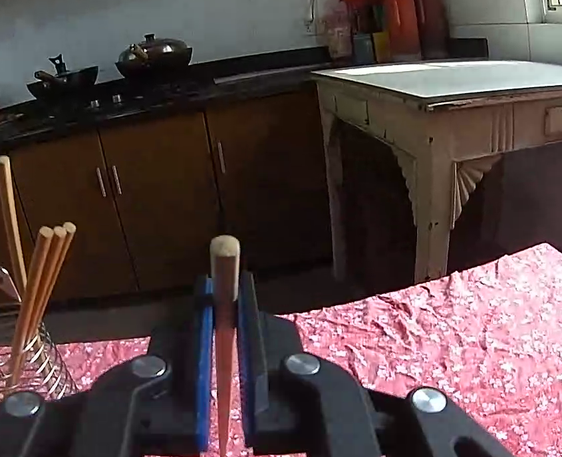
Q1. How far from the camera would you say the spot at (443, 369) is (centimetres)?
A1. Depth: 34.8 cm.

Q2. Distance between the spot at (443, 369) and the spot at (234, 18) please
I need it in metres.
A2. Estimated: 1.752 m.

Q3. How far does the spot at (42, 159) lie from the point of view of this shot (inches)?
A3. Depth: 48.6 in.

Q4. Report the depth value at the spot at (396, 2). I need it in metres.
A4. The spot at (396, 2) sits about 1.435 m away.

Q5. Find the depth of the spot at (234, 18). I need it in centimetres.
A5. The depth is 167.8 cm.

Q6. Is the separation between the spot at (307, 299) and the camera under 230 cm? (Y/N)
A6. Y.

